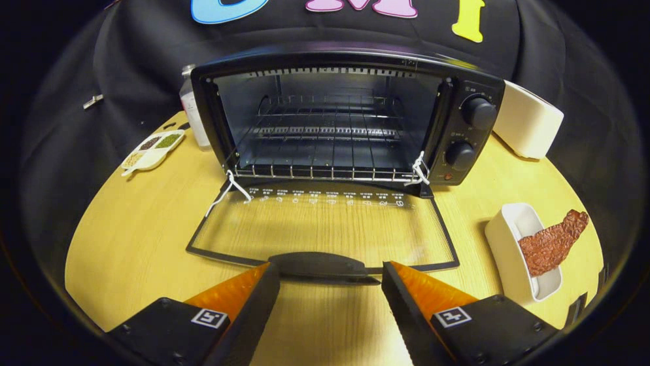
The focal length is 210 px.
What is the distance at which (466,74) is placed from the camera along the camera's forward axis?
15.0 centimetres

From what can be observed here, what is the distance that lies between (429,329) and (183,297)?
246 millimetres

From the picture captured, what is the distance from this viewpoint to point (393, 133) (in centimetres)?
33.1

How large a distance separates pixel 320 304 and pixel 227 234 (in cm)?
14.4

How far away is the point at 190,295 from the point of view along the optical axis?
173 mm

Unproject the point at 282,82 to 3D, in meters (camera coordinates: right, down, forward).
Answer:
(-0.092, -0.245, 0.403)

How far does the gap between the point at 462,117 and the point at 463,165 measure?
0.07 meters

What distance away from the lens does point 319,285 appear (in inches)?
7.46

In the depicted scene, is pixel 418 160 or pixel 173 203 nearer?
pixel 418 160

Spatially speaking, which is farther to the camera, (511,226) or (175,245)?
(175,245)

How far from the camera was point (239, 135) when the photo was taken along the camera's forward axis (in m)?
0.27

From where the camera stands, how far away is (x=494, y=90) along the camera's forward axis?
0.15m

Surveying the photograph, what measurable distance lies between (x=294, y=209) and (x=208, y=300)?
7.15 inches

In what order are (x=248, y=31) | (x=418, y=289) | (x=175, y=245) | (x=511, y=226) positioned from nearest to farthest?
1. (x=418, y=289)
2. (x=511, y=226)
3. (x=175, y=245)
4. (x=248, y=31)

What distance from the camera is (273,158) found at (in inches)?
12.38

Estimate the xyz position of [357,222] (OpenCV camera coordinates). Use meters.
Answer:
(0.038, 0.052, 0.244)

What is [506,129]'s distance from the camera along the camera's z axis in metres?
0.36
